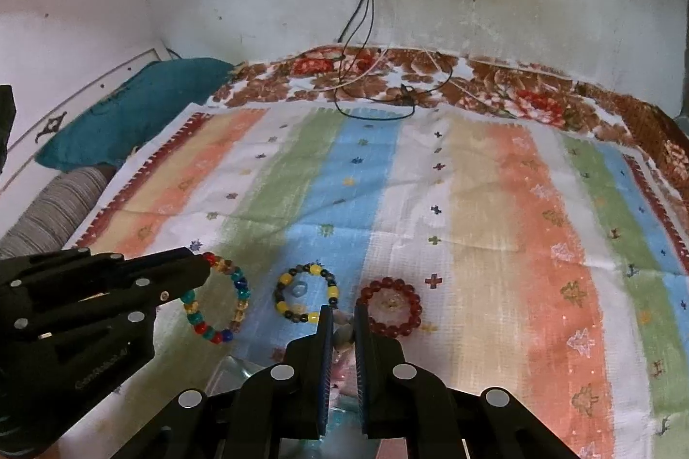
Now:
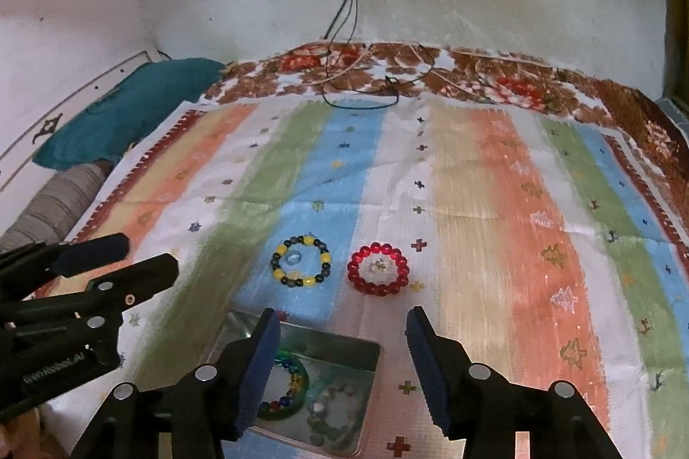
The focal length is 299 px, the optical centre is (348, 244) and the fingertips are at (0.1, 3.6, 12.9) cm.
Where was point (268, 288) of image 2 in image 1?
[271, 323]
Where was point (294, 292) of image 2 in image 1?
[298, 328]
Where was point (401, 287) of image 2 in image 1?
[412, 328]
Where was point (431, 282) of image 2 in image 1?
[445, 324]
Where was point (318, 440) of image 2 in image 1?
out of view
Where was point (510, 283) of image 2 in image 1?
[528, 324]
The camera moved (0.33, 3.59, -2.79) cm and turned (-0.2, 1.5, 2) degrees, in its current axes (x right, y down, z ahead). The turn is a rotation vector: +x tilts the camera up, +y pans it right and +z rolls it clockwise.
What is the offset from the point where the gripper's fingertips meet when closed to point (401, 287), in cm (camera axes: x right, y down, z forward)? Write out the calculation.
In image 1: (412, 328)
Lens distortion: too large to triangulate
Depth ≈ 32.0 cm
Right of the camera ≈ 5.8 cm
Down from the camera ≈ 4.7 cm
Offset = (right, down, depth) - fingertips = (5.8, 4.7, 32.0) - (0.1, 3.6, 12.9) = (5.7, 1.1, 19.1) cm
Would the fingertips close on that exact spot? no
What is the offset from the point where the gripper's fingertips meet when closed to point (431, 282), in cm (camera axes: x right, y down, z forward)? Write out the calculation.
In image 1: (445, 324)
Lens distortion: too large to triangulate
Depth ≈ 32.0 cm
Right of the camera ≈ 9.2 cm
Down from the camera ≈ 4.2 cm
Offset = (right, down, depth) - fingertips = (9.2, 4.2, 32.0) - (0.1, 3.6, 12.9) = (9.1, 0.6, 19.1) cm
Would the fingertips close on that exact spot? no
